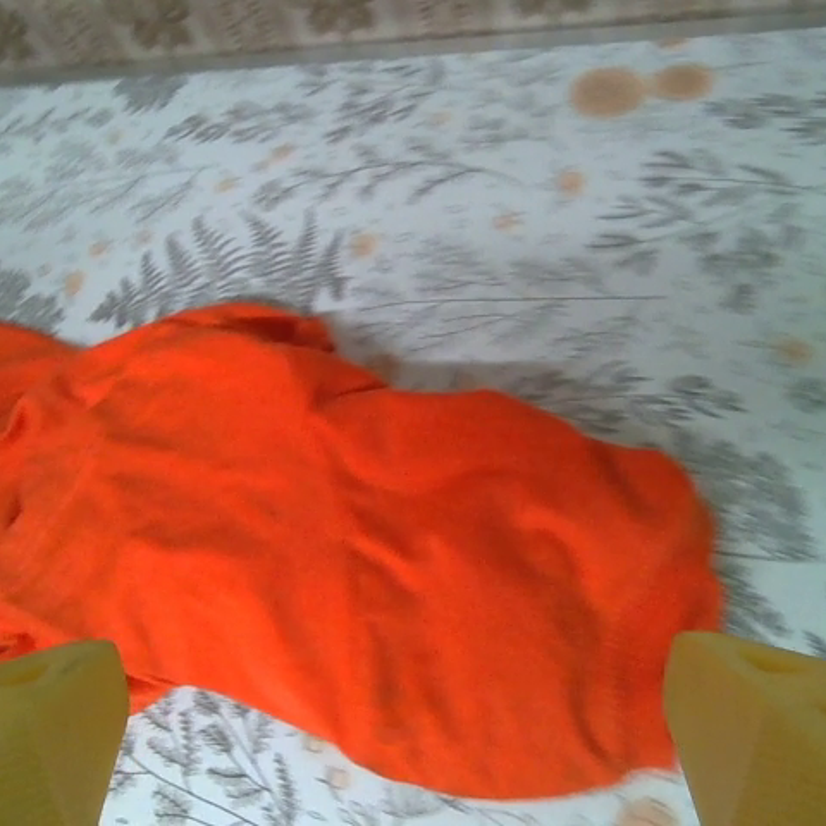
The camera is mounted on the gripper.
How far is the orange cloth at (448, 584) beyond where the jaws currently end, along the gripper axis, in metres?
about 0.135 m
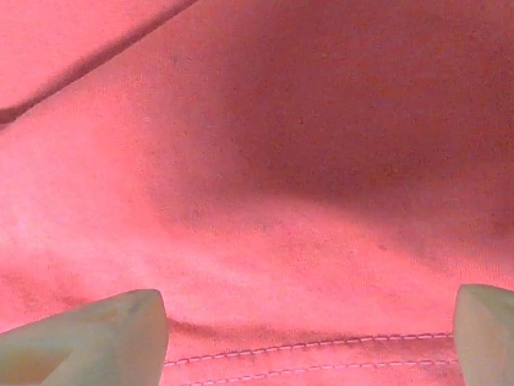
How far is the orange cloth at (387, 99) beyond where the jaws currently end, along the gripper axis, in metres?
about 0.044 m
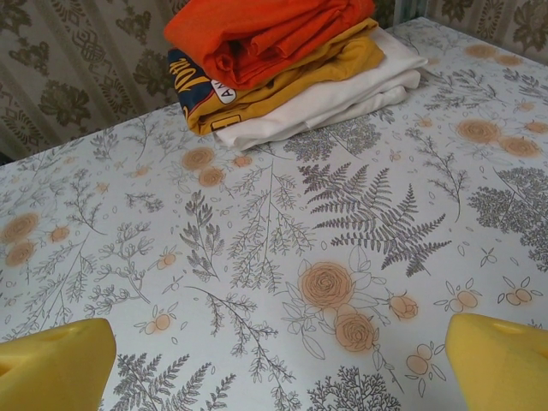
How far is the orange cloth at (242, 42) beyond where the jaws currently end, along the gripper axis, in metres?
about 0.305 m
